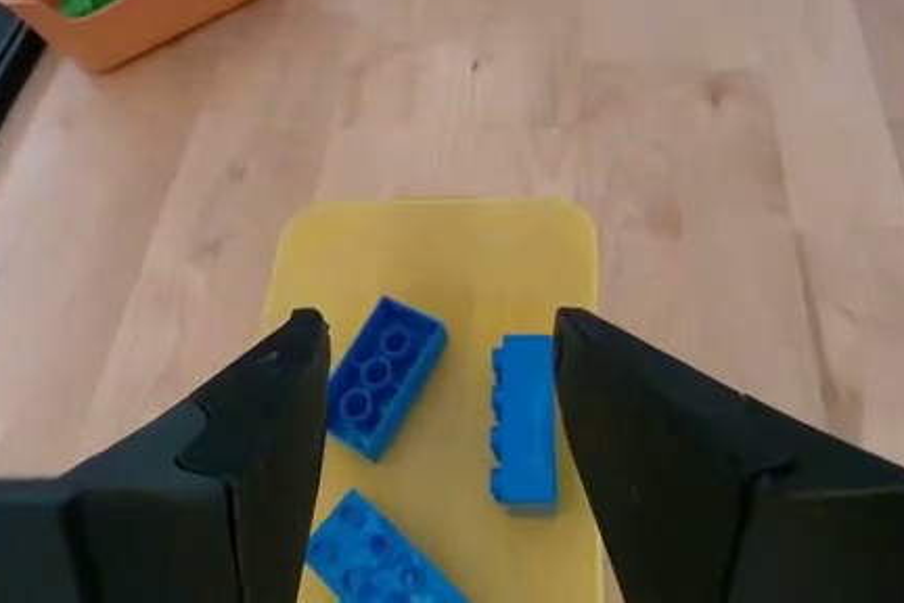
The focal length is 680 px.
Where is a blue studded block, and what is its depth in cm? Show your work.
Location: (524, 480)
Edge pixels: (523, 336), (523, 511)
Apparent size = 511 - 336 = 175 px
Physical size ≈ 6.5 cm
Depth = focal length * physical size / apparent size = 680 * 6.5 / 175 = 25.3 cm
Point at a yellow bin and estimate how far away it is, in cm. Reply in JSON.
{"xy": [486, 260], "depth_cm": 29.8}
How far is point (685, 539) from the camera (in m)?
0.070
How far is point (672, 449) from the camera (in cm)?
7.1
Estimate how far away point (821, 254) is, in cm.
28.9
